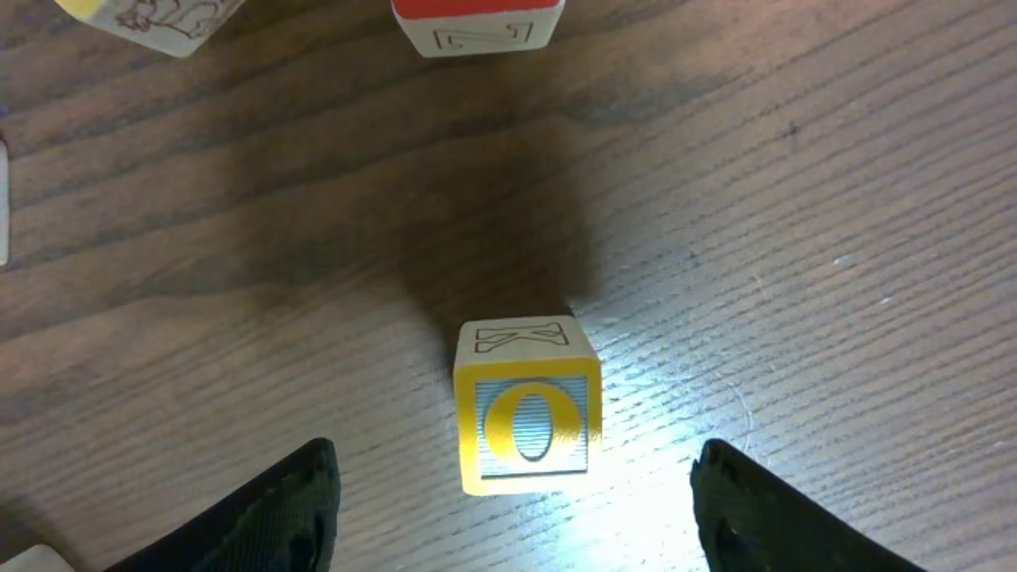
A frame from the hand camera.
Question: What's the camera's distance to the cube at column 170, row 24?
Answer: 10.1 cm

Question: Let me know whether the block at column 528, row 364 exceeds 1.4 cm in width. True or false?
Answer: true

